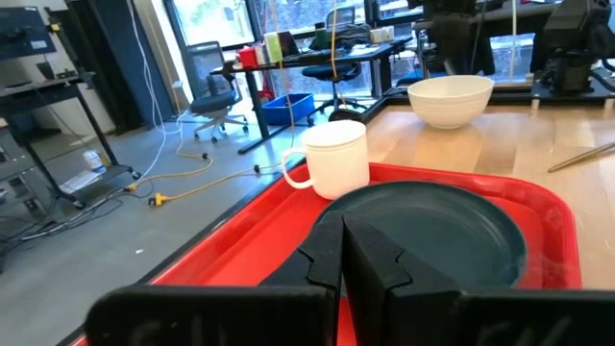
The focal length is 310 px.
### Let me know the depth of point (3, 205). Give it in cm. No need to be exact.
279 centimeters.

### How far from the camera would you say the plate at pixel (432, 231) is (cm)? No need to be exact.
33 centimeters.

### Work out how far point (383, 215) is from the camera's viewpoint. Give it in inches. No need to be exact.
14 inches.

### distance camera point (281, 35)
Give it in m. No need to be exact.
2.46 meters.

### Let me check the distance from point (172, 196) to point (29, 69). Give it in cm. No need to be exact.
154 centimeters.

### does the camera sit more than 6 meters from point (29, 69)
No.

